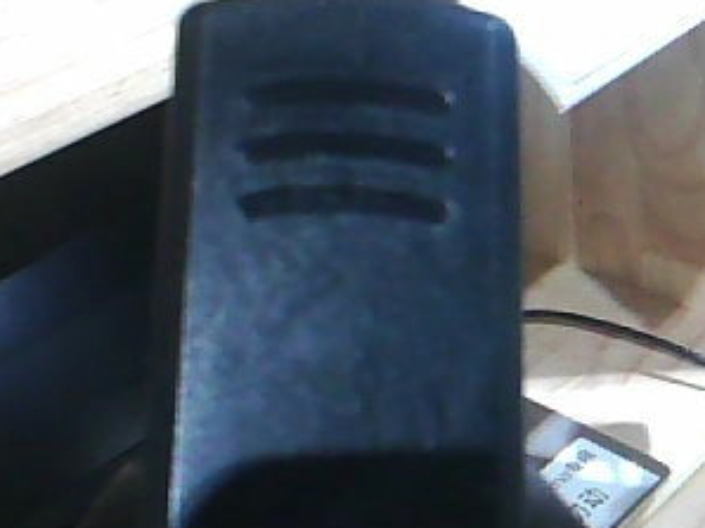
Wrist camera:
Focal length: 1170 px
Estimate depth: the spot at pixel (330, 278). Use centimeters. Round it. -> 10 centimeters
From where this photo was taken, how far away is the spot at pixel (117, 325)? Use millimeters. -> 646 millimeters
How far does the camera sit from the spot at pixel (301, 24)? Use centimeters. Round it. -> 11 centimeters
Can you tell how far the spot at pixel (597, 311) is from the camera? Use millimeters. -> 764 millimeters
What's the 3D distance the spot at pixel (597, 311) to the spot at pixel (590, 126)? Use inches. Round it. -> 5 inches
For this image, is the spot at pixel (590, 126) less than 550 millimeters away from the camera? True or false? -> false
